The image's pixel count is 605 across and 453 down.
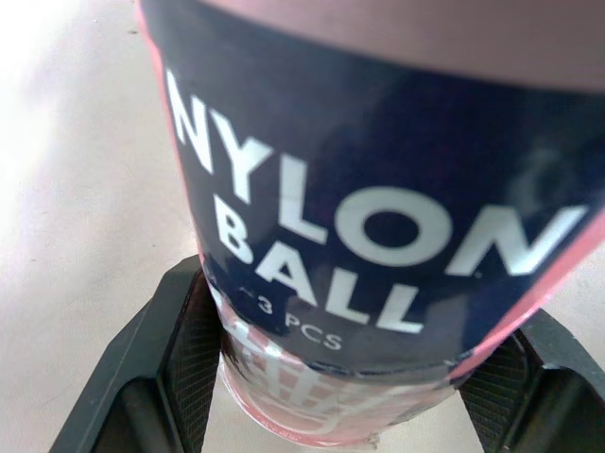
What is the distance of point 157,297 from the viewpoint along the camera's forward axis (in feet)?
0.221

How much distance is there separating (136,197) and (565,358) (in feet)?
0.426

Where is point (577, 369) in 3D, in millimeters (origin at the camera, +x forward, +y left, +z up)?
(58, -44, -23)

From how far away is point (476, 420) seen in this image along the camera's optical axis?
0.074 m

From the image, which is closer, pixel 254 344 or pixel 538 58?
pixel 538 58

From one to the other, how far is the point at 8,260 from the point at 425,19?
145 mm

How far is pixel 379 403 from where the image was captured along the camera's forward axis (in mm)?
65

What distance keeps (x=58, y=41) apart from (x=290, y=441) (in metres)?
0.182

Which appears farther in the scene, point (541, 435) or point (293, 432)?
point (293, 432)

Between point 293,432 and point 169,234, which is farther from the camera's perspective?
point 169,234

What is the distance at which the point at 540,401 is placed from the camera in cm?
6.1

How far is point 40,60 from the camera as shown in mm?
155

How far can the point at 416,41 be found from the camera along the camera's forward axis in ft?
0.111

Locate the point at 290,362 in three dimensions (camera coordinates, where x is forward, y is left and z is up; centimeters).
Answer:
(6.2, 0.2, -2.3)

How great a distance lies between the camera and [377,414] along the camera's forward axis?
0.232ft

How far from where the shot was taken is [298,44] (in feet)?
0.117

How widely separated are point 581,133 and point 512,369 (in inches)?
1.73
